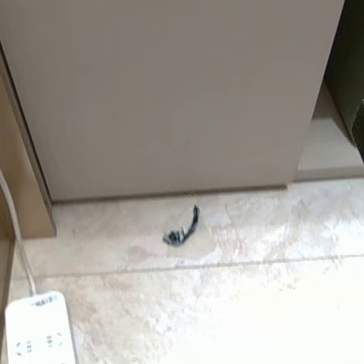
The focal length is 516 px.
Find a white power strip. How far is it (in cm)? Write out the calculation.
Position in the image: (42, 346)
Endpoints: (7, 352), (73, 345)
Size in the image = sqrt((73 - 7)^2 + (352 - 345)^2) = 66 px
True size: about 8.5 cm
Depth = focal length * true size / size in the image = 516 * 8.5 / 66 = 66.5 cm
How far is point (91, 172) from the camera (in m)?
0.769
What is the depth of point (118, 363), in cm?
67.9
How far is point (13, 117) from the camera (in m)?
0.601
